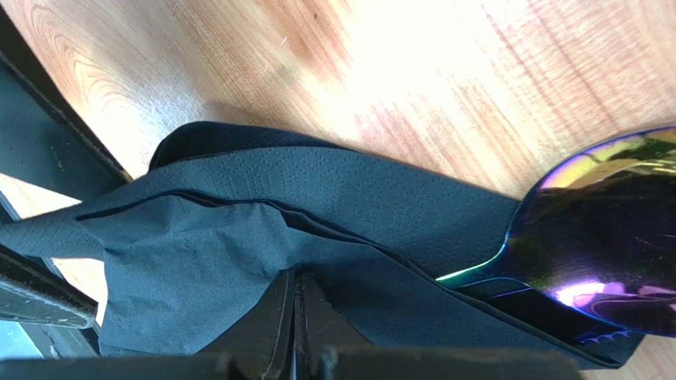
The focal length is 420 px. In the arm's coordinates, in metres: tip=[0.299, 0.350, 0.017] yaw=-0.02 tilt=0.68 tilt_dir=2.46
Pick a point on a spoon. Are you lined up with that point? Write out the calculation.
Spoon: pixel (610, 242)
Where the gripper would land, going straight down: (294, 279)
Error right in the picture ≈ 0.082 m
Error up in the picture ≈ 0.044 m
Picture right, in the arm's axes = (cos(yaw), sin(yaw)) = (cos(-0.02), sin(-0.02)) = (1.000, -0.020)
Picture up, in the arm's axes = (-sin(yaw), cos(yaw)) = (0.020, 1.000)
Move = error right · picture right + error up · picture up = 0.082 · (1.000, -0.020) + 0.044 · (0.020, 1.000) = (0.083, 0.042) m
Goal = tip + move = (0.299, 0.350) + (0.083, 0.042) = (0.382, 0.392) m
Distance to move = √(0.083² + 0.042²) = 0.093 m
Lined up (within 0.02 m)? 0.093 ≥ 0.02, so no
